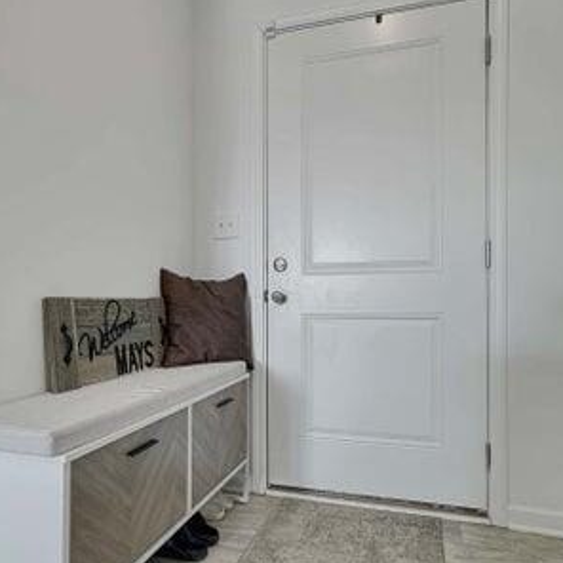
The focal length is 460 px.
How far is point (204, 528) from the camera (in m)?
1.69
